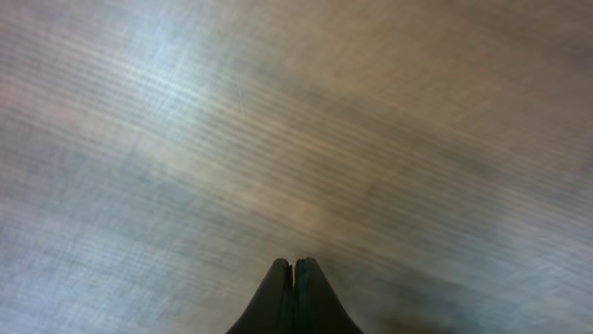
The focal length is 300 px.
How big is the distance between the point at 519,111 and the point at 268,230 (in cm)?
11.1

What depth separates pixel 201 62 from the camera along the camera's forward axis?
0.115 meters

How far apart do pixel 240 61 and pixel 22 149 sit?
8.9 cm

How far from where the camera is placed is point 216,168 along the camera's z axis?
4.55 inches

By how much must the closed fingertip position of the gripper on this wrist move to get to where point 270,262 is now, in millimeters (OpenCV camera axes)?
(-9, 3, 21)

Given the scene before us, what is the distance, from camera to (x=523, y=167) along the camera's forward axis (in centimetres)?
11.9

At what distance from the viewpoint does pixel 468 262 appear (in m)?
0.119

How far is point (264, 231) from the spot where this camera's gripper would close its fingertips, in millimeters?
26

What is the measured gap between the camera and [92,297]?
0.115 meters

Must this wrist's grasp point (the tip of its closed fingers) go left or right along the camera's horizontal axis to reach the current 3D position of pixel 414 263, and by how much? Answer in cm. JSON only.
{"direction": "right", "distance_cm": 4.7}

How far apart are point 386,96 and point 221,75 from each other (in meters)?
0.064

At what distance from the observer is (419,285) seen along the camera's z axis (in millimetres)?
118

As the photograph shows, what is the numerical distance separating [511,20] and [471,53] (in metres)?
0.022

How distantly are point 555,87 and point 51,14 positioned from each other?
200 mm

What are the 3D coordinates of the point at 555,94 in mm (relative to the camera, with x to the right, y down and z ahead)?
(105, -30, 120)

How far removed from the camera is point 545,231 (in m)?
0.119

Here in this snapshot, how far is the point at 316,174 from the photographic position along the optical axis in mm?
117

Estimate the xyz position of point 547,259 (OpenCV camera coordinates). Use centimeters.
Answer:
(10.1, 3.7, 11.9)

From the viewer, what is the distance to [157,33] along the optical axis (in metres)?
0.114

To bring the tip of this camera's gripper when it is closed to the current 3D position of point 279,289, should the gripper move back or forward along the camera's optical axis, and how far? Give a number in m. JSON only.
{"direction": "back", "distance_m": 0.024}

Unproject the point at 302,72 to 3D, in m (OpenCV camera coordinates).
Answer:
(0.002, -0.037, 0.117)
